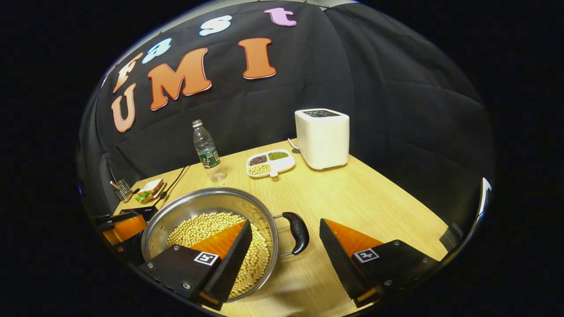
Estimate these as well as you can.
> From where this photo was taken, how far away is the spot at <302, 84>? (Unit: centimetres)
about 63.2 cm
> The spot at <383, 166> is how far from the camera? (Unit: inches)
about 25.4 in
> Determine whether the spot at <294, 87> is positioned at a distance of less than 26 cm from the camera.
no
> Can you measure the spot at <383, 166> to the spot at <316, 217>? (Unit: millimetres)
about 640 mm
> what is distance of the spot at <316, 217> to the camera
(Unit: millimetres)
about 251 mm
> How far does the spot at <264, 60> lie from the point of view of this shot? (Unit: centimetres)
about 51.9 cm
